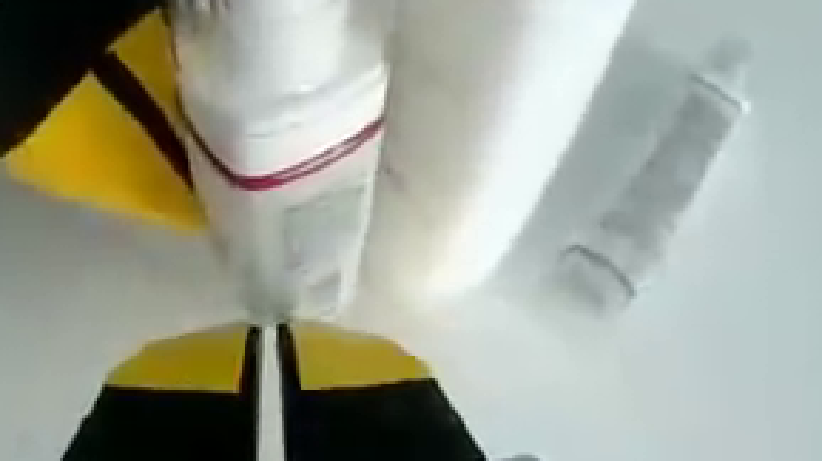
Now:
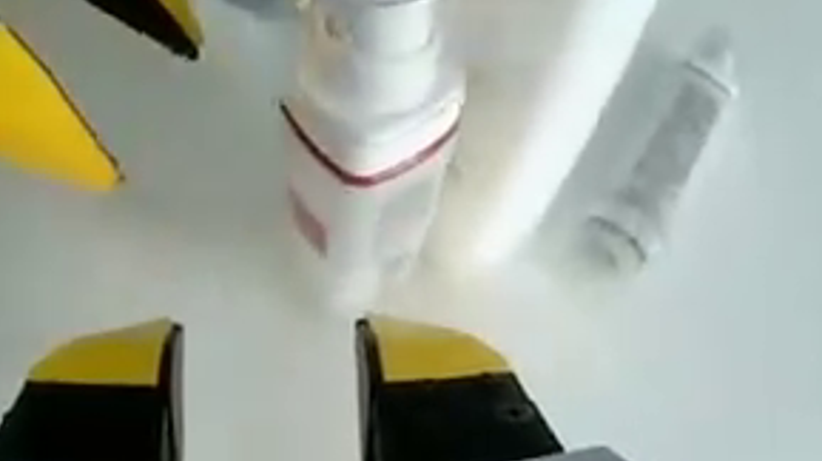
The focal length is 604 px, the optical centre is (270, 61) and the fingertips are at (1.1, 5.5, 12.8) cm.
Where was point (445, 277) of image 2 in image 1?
[398, 310]
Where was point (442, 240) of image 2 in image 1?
[388, 266]
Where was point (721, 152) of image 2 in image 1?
[727, 174]
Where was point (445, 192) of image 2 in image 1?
[381, 204]
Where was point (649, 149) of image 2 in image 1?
[645, 170]
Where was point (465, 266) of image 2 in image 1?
[421, 297]
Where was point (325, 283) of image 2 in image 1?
[232, 304]
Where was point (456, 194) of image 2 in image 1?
[401, 210]
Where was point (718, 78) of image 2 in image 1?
[728, 92]
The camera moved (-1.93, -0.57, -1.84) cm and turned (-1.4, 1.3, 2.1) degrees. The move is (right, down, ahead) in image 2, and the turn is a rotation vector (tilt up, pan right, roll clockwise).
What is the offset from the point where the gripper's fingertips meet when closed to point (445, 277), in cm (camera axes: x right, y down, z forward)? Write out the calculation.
Same point in image 1: (398, 310)
Lens distortion: too large to triangulate
Depth ≈ 17.1 cm
Right of the camera ≈ 5.4 cm
Down from the camera ≈ 6.6 cm
From the fingertips = (right, down, depth) - fingertips = (5.4, 6.6, 17.1) - (1.1, 5.5, 12.8) = (4.3, 1.1, 4.3) cm
Would the fingertips close on that exact spot? no
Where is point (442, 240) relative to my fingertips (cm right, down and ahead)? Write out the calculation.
Same point in image 1: (388, 266)
Lens distortion: too large to triangulate
Depth ≈ 16.2 cm
Right of the camera ≈ 4.9 cm
Down from the camera ≈ 5.1 cm
From the fingertips = (right, down, depth) - fingertips = (4.9, 5.1, 16.2) - (1.1, 5.5, 12.8) = (3.8, -0.4, 3.4) cm
Would the fingertips close on that exact spot? no
